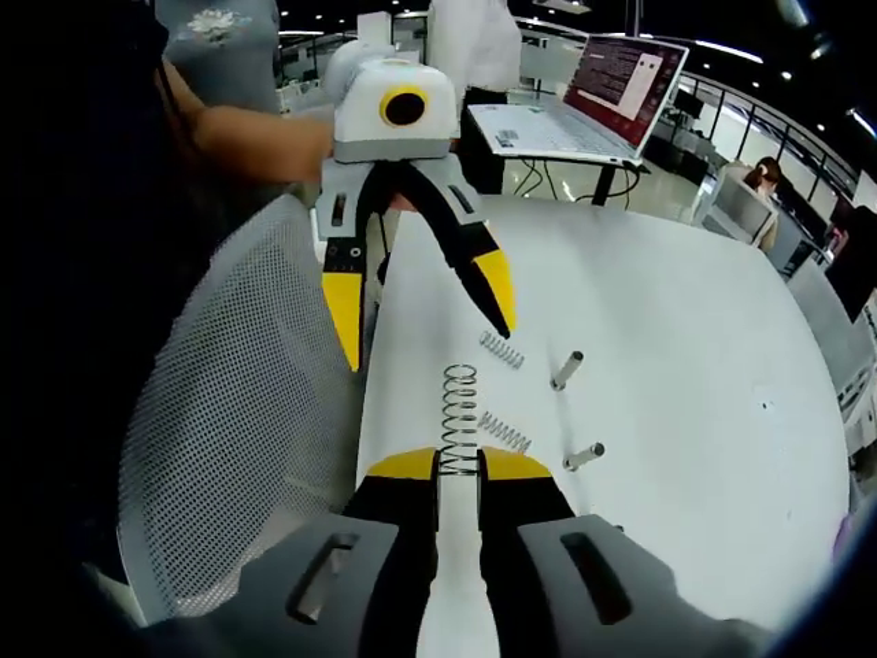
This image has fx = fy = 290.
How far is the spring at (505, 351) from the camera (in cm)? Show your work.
Physical size ≈ 5.4 cm
Endpoints: (482, 335), (521, 363)
Size in the image = √((521 − 482)² + (363 − 335)²) = 48 px
Depth = focal length × physical size ÷ size in the image = 290 × 5.4 ÷ 48 = 32.6 cm
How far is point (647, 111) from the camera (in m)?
0.290
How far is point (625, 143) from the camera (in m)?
0.357
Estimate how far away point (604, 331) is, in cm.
33.2
